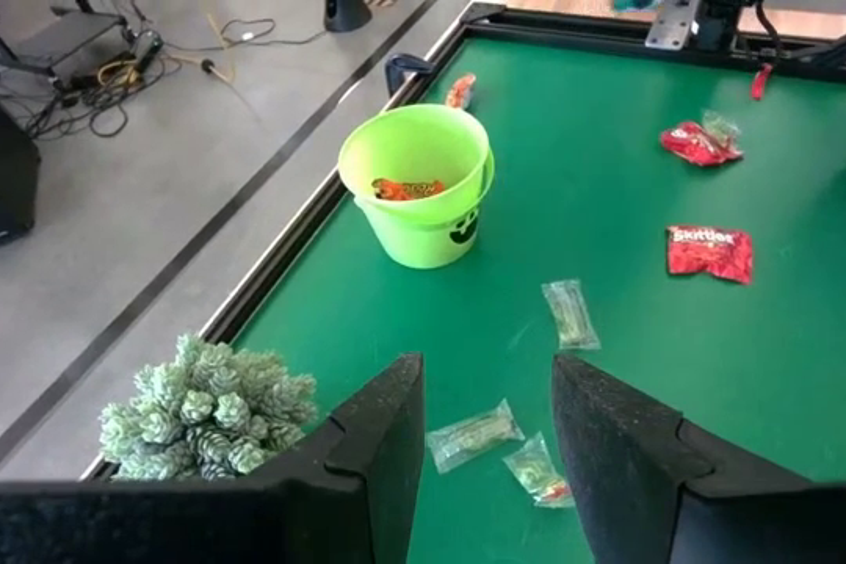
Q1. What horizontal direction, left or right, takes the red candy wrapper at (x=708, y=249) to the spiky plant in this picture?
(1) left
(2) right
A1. 1

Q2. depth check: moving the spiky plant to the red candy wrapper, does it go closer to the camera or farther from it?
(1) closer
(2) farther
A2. 2

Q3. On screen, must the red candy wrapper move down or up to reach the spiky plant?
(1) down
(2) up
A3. 1

